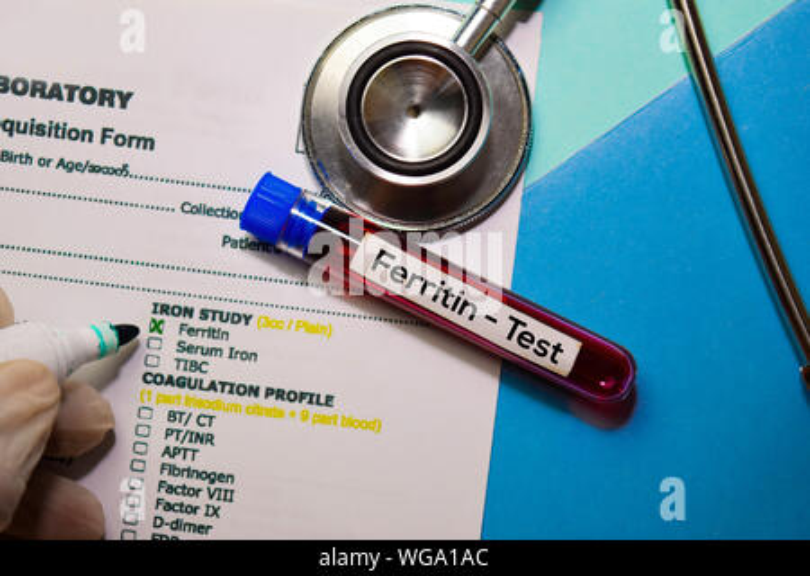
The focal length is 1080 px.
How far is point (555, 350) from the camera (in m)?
0.214
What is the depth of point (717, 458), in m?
0.223
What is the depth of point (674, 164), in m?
0.225
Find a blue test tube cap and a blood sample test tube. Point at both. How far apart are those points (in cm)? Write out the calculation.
Blue test tube cap: at (269, 207), depth ≈ 21.3 cm
Blood sample test tube: at (436, 292), depth ≈ 21.4 cm
Difference across the image ≈ 3.7 cm
Depth difference = 21.4 - 21.3 = 0.1 cm
Straight-line distance = sqrt(difference across the image^2 + depth difference^2) = sqrt(3.7^2 + 0.1^2) = 3.7 cm
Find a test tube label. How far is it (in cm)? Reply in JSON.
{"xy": [463, 305], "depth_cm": 21.4}
